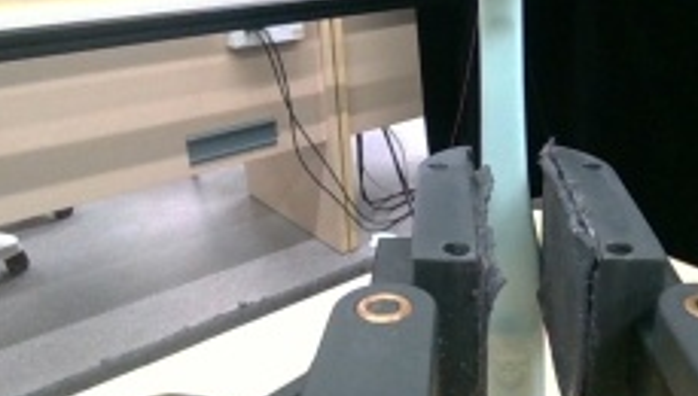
Tell me the distance between the spot at pixel (419, 95) and the spot at pixel (4, 99). [m] Just the number.
=> 0.94
Which object, the spot at pixel (370, 68) or the spot at pixel (388, 132), has more distance to the camera?
=> spot at pixel (388, 132)
What is the depth value of the spot at pixel (303, 290) in m? Just the number.
=> 1.58
Could you estimate how far the spot at pixel (419, 95) is from the camera in m? Just the number.
=> 1.76
Taking 2.7 metres as the threshold, is the spot at pixel (446, 71) beyond it from the camera? Answer yes or no.
=> No
How far does the camera sit from the spot at pixel (4, 99) in m? Just the number.
=> 1.26
